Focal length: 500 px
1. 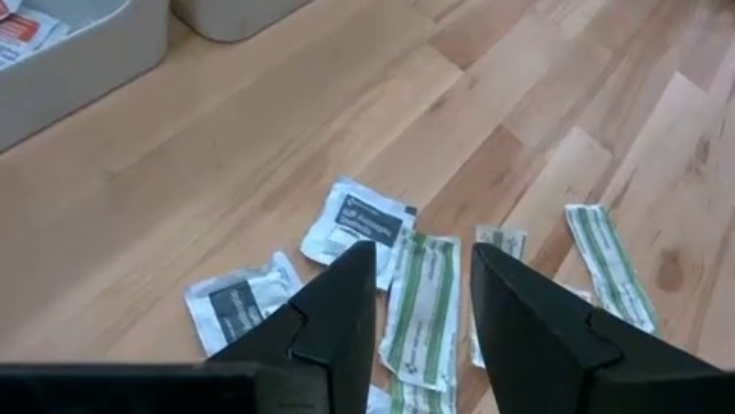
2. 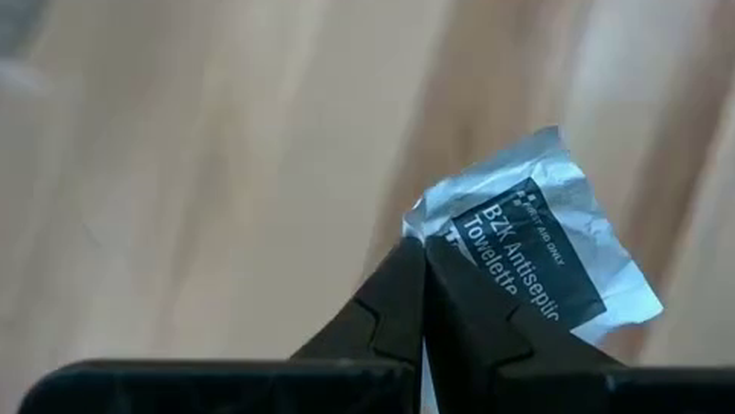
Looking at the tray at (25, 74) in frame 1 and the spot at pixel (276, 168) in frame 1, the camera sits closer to the tray at (25, 74) in frame 1.
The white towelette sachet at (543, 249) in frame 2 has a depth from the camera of 4.2 inches.
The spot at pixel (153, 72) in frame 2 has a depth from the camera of 7.4 inches.
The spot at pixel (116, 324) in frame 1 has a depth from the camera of 9.1 inches.
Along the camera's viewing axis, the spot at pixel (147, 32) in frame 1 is 10.5 inches out.
